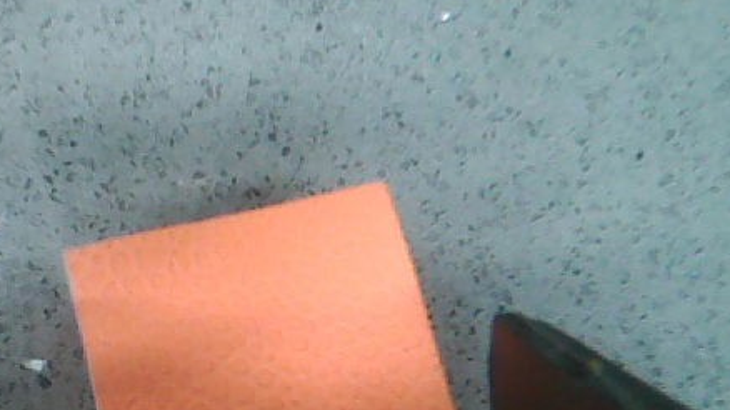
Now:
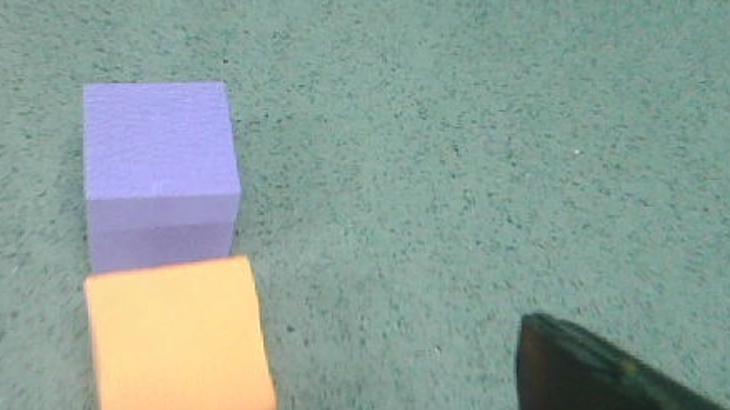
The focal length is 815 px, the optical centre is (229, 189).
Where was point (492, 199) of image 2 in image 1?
[257, 95]
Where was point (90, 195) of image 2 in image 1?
out of view
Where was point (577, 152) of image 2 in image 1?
[449, 21]
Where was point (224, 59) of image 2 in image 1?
out of view
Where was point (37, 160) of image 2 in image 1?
out of view
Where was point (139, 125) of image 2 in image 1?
out of view
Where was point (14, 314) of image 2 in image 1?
out of view
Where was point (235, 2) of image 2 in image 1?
out of view
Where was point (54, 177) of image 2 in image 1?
out of view
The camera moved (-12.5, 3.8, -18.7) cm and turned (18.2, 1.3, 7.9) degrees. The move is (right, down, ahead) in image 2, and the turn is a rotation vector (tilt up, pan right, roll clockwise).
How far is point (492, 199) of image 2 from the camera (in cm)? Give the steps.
In image 1: (257, 95)
Lens distortion: small
With the camera's turn undone = (257, 95) rotated by (-18.2, -1.3, -7.9) degrees = (243, 354)
Disparity in x = 243 - 492 = -249 px
Pixels from centre = 243 - 229 = 14 px
Depth = (focal length * move right - pixels from centre * move ahead) / disparity = (815 * (-12.5) - 14 * (-18.7)) / (-249) = (-10187.5 - (-261.8)) / (-249) = -9925.7 / (-249) = 39.9 cm
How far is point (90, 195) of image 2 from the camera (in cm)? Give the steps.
In image 1: out of view, so can't triangulate
Estimated depth: about 30.7 cm
